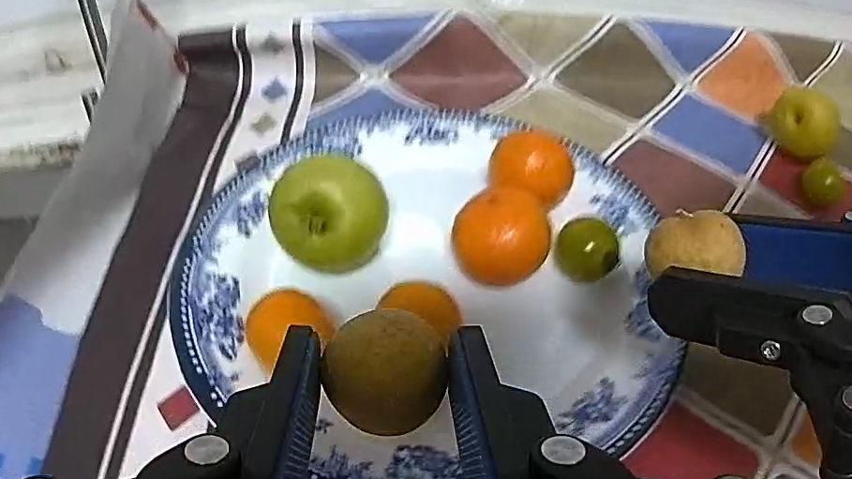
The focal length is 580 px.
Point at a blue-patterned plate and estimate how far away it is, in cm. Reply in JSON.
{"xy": [590, 348], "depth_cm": 20.8}
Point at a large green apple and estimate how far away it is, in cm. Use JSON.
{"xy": [330, 208], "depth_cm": 22.4}
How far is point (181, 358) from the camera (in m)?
0.201
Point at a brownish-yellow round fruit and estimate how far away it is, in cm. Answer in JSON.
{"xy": [387, 361], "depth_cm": 10.6}
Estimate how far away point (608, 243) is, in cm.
22.8
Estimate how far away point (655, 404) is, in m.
0.179
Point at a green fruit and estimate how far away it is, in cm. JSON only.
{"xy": [585, 242], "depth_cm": 22.8}
